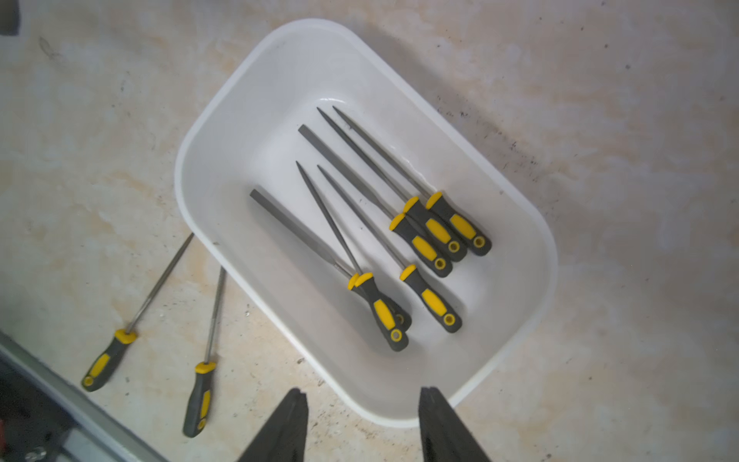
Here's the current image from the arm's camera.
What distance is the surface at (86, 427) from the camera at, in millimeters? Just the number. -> 257
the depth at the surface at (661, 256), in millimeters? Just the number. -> 203
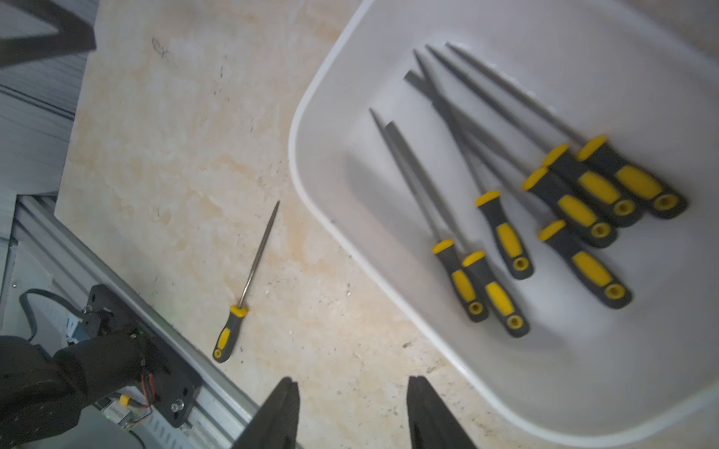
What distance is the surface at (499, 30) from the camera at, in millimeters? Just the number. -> 174
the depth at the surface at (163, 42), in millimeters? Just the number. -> 292
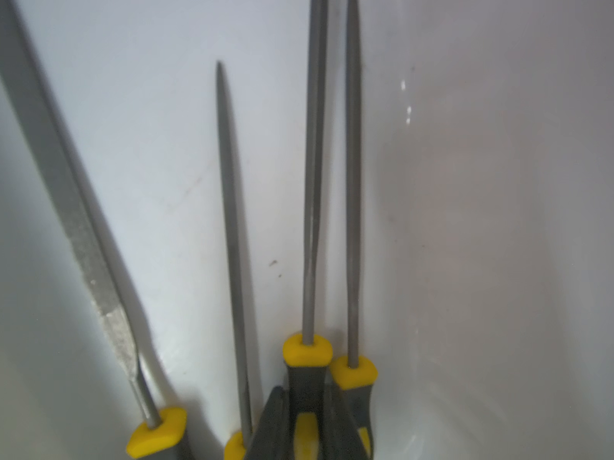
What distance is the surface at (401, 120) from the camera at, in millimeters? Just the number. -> 81
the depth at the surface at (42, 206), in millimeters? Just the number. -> 65
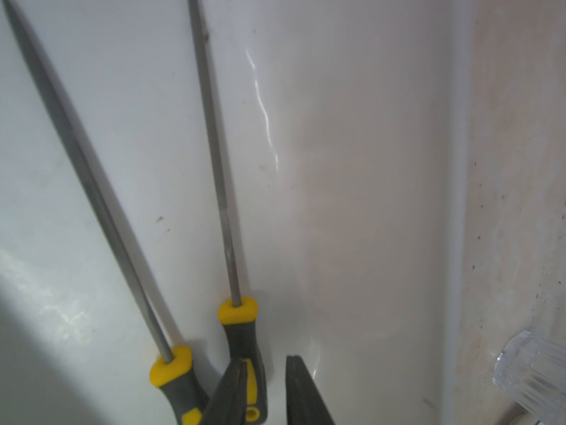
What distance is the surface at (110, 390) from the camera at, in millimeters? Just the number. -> 88
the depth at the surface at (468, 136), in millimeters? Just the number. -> 153
